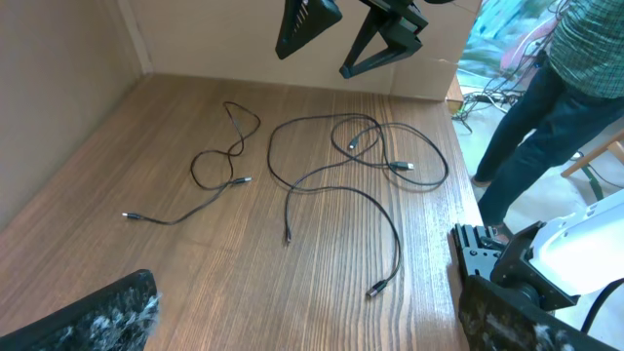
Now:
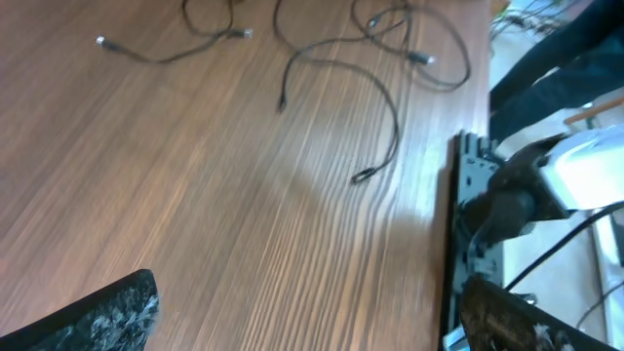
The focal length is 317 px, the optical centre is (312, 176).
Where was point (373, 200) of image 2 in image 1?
[392, 312]
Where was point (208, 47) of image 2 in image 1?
[215, 199]
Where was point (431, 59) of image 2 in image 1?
[410, 165]
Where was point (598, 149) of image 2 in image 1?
[569, 238]
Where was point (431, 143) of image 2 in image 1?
[432, 242]
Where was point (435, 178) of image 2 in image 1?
[445, 276]
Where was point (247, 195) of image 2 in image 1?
[269, 334]
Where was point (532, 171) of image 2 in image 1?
[523, 264]
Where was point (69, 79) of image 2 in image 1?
[100, 254]
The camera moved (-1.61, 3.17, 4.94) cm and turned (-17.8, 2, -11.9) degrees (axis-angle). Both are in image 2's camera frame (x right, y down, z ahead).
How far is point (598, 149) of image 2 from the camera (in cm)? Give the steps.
Same point in image 1: (569, 238)
Lens distortion: small
With the camera's turn undone = (569, 238) rotated by (17.8, -2, 11.9) degrees = (535, 186)
Disparity in x = 535 - 598 = -63 px
Pixels from centre = 535 - 312 = 223 px
Depth = (focal length * move right - pixels from centre * move ahead) / disparity = (317 * (-1.61) - 223 * 4.94) / (-63) = (-510.37 - 1101.62) / (-63) = -1611.99 / (-63) = 25.6 cm
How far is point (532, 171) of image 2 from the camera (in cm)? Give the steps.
Same point in image 1: (523, 264)
Lens distortion: small
With the camera's turn undone = (523, 264) rotated by (17.8, -2, 11.9) degrees = (486, 200)
Disparity in x = 486 - 532 = -46 px
Pixels from centre = 486 - 312 = 174 px
Depth = (focal length * move right - pixels from centre * move ahead) / disparity = (317 * (-1.61) - 174 * 4.94) / (-46) = (-510.37 - 859.56) / (-46) = -1369.93 / (-46) = 29.8 cm
